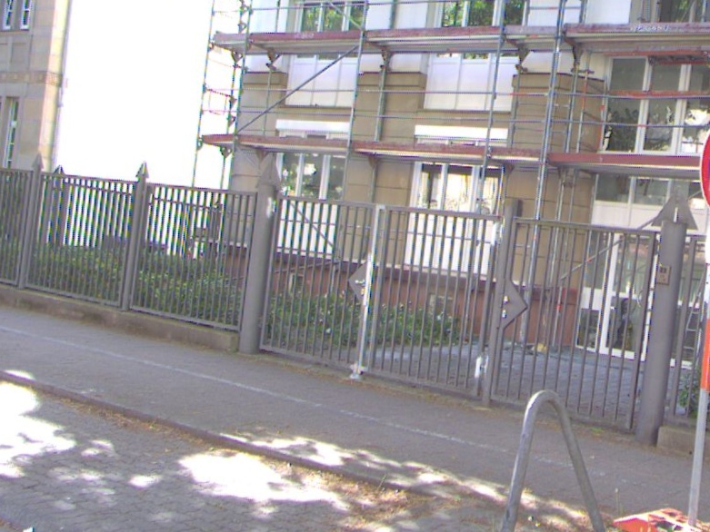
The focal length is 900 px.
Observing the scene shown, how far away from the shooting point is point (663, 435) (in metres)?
7.87

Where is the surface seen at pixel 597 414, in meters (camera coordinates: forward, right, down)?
(9.34, 2.60, 1.54)

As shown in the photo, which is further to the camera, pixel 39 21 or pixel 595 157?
pixel 39 21

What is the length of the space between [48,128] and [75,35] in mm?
2526

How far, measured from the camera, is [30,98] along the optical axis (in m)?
26.3

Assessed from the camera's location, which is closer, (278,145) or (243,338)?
(243,338)

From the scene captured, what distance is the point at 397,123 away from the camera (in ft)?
58.9

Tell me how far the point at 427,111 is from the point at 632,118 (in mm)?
3957

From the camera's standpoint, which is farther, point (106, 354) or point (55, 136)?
point (55, 136)

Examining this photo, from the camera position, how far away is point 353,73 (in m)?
19.1

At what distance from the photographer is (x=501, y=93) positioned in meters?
16.6

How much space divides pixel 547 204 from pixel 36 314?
323 inches

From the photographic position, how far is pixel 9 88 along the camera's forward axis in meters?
26.9

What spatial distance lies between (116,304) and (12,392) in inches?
295

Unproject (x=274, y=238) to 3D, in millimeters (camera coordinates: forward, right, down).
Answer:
(11572, -942, -319)

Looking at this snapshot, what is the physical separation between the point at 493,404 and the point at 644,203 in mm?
7913

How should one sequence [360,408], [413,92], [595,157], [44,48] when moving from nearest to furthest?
1. [360,408]
2. [595,157]
3. [413,92]
4. [44,48]

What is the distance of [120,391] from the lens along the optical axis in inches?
342

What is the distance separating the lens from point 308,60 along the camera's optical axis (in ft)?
67.0

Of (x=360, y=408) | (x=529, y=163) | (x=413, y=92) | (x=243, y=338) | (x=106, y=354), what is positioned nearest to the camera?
(x=360, y=408)

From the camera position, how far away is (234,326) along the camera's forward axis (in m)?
12.0

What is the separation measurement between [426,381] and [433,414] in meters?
1.91

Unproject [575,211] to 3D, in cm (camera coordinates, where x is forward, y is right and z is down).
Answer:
(1560, 391, -95)
